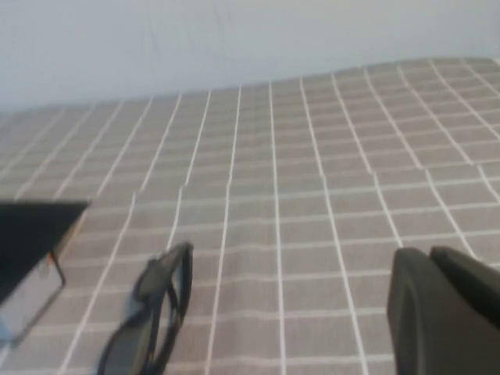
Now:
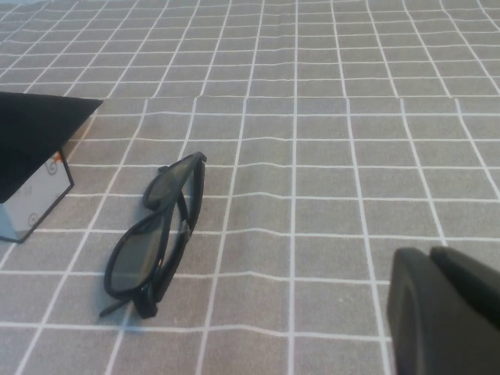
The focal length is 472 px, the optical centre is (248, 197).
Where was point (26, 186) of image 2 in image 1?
[18, 291]
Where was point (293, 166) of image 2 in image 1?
[277, 246]
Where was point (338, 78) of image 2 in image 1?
[314, 158]
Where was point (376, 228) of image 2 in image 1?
[362, 301]
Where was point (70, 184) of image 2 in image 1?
[62, 283]
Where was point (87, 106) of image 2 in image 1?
[75, 210]
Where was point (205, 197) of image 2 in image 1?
[194, 285]
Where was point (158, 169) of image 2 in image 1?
[147, 262]
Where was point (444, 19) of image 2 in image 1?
[409, 94]
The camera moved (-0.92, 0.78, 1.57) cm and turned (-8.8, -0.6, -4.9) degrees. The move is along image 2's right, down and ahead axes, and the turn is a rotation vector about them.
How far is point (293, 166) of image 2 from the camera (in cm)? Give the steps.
In image 1: (277, 246)
Lens distortion: small
Without the rotation = (277, 246) rotated by (8.8, 0.6, 4.9) degrees = (281, 176)
Disparity in x = 281 - 293 = -12 px
Pixels from centre = 281 - 248 = 33 px
Depth = (focal length * move right - pixels from centre * move ahead) / disparity = (472 * (-0.92) - 33 * 1.57) / (-12) = (-434.24 - 51.81) / (-12) = -486.05 / (-12) = 40.5 cm
